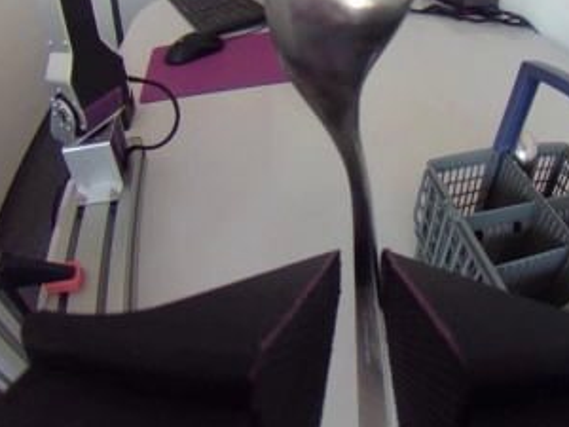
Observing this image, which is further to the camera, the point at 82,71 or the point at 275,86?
the point at 275,86

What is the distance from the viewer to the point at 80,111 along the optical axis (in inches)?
15.09

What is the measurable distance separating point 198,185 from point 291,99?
0.228 metres

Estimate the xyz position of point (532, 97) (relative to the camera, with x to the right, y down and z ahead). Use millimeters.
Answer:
(186, -84, 278)

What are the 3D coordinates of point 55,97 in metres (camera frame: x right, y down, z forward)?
(-0.236, -0.104, 0.382)

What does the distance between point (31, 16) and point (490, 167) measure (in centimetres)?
235.0

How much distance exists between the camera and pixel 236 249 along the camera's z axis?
0.434m

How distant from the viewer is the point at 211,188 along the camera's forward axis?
0.506 metres

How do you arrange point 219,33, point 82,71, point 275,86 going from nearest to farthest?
point 82,71 → point 275,86 → point 219,33

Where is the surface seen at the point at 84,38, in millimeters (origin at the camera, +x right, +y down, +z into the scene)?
(-199, -155, 358)

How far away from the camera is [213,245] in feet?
1.439

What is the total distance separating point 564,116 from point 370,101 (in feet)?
1.058

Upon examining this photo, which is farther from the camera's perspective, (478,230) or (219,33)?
(219,33)

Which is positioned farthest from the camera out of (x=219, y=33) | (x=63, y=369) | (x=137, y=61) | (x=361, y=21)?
(x=219, y=33)

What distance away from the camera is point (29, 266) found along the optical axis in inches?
13.20

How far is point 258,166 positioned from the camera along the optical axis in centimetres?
53.1

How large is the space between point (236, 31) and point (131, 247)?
0.639 meters

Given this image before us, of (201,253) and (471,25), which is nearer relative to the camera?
(201,253)

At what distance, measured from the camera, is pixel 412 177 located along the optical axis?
19.53 inches

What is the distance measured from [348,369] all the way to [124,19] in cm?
283.5

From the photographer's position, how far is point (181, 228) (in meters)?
0.459

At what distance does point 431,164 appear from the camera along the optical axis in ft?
1.057

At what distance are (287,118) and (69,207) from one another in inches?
12.89
